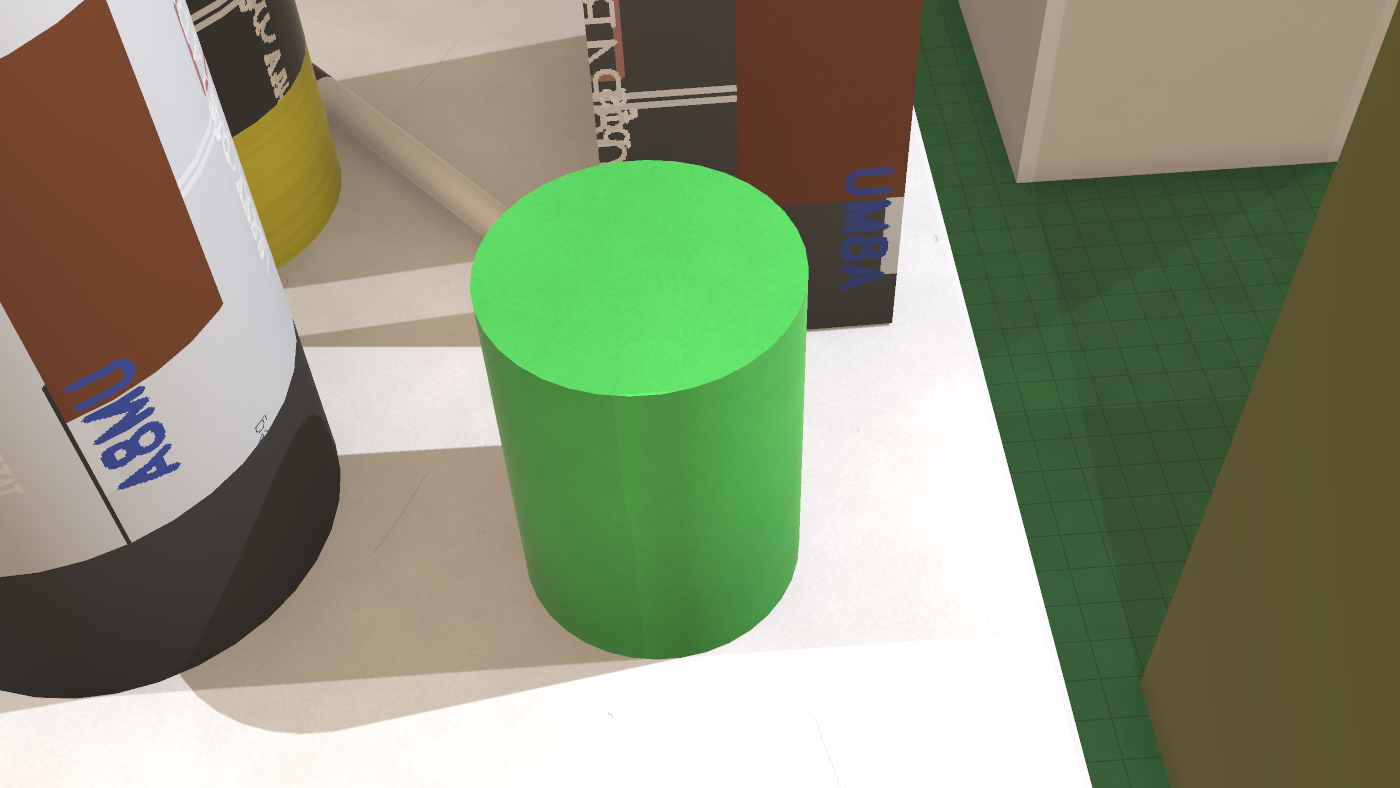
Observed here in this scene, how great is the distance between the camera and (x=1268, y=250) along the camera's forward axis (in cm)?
144.8

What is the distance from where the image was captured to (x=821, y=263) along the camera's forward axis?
0.32 m

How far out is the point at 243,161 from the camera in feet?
1.07

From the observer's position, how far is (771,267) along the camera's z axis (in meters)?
0.24

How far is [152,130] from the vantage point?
0.704ft

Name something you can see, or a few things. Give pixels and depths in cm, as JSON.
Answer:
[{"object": "pen", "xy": [408, 155], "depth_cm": 36.5}]

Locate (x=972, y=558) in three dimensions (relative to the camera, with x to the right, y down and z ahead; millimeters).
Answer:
(54, 32, 291)

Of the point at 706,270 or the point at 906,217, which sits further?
the point at 906,217

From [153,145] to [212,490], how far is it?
67 mm

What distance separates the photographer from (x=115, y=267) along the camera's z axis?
0.712ft

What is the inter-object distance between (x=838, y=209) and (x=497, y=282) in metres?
0.09

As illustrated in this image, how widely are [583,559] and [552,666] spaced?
0.03 meters

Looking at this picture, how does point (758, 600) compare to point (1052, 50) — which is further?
point (1052, 50)

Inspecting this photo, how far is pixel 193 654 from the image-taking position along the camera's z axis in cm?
27.7

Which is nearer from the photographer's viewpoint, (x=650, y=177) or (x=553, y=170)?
(x=650, y=177)

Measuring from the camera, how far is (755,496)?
0.25 metres

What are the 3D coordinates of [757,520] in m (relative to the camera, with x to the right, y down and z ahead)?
(0.010, 0.022, 0.257)
